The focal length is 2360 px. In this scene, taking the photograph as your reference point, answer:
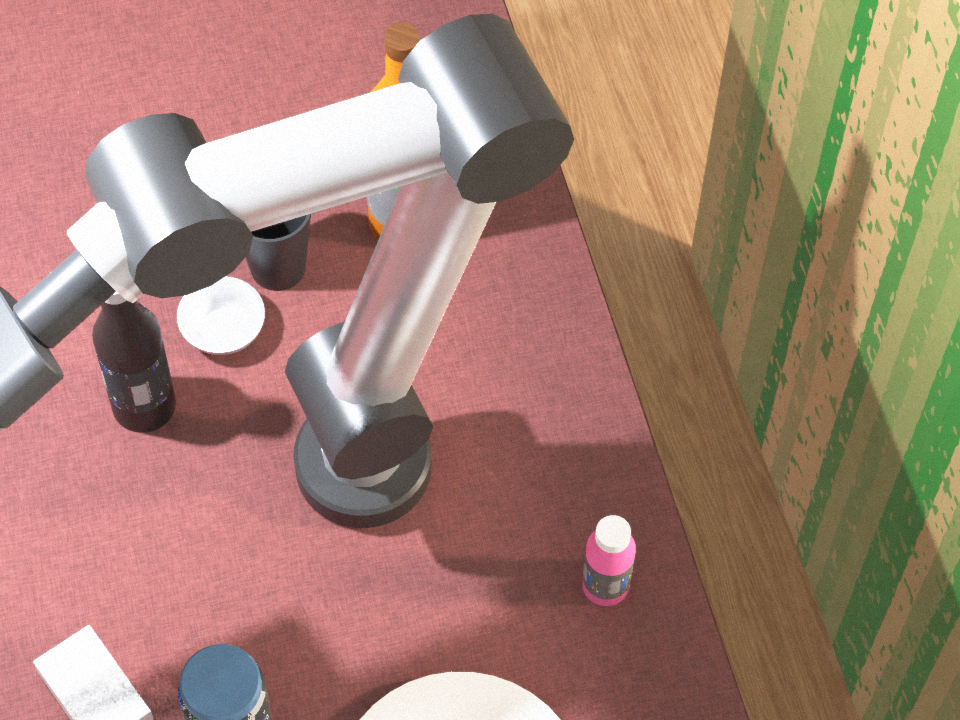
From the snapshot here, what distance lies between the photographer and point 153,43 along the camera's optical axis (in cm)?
240.9

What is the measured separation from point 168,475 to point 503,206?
0.428 meters

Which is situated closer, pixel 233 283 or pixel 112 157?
pixel 112 157

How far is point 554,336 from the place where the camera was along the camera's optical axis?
2251 mm

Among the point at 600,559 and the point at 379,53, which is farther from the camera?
the point at 379,53

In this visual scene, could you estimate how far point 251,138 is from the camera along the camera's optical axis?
1763 mm

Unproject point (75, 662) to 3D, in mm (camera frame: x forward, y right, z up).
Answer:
(2056, -353, -264)

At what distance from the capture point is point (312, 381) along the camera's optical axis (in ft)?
6.672

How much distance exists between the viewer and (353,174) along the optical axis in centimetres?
174.5

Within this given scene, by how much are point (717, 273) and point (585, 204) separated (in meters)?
0.264

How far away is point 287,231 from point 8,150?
305 mm

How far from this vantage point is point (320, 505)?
213.5 cm

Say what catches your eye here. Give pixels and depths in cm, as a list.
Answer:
- jar (223,686): 194.6 cm
- bottle (134,365): 208.4 cm

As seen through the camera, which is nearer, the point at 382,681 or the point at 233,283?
the point at 382,681

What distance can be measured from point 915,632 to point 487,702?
805 mm

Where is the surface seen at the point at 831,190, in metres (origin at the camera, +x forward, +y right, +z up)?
(2.629, 0.392, 0.189)

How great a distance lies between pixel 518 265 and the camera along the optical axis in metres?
2.288

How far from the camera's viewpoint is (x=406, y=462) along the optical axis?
214.7 centimetres
